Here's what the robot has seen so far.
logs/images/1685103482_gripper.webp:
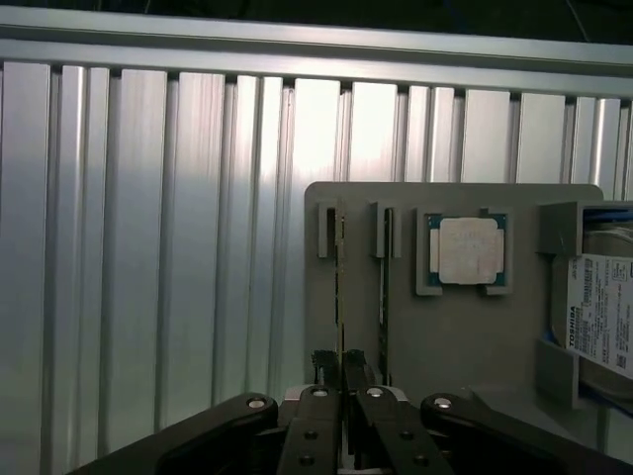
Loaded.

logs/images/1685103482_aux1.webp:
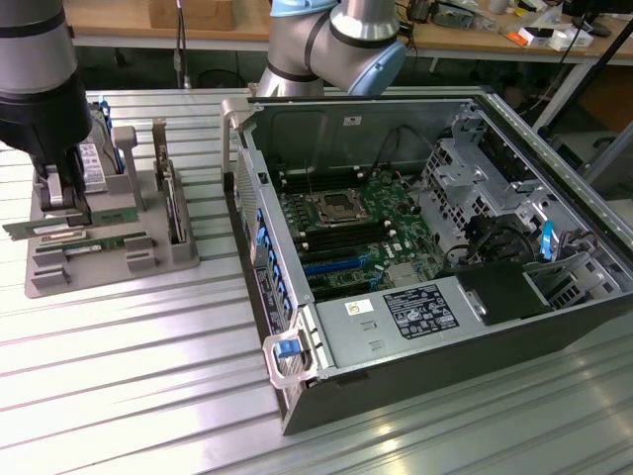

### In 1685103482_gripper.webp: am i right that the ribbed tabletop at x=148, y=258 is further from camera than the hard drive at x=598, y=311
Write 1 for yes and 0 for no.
1

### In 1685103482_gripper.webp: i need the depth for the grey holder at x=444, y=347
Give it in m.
approx. 0.266 metres

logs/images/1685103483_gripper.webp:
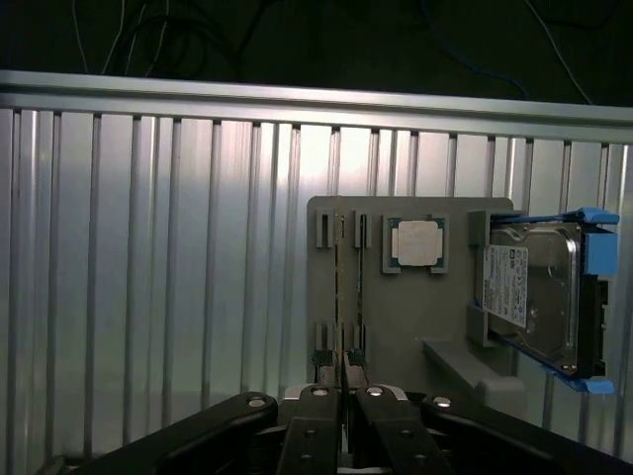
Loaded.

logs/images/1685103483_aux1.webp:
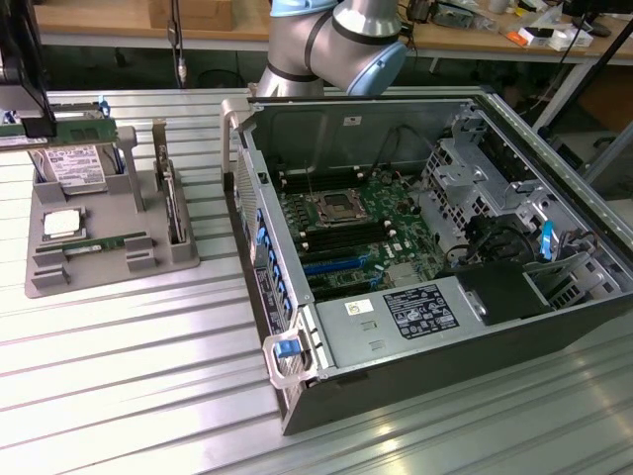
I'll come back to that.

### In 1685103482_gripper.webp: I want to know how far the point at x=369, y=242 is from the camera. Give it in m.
approx. 0.264 metres

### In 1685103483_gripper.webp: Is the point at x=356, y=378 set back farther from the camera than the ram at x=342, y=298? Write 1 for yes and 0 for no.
0

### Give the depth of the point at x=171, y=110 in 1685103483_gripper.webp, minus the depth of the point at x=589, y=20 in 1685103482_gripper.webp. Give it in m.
-0.743 metres

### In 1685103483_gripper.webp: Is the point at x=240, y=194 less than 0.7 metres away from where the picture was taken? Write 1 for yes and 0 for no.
1

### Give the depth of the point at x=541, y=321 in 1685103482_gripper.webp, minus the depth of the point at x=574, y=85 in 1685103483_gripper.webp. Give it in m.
-0.984 metres

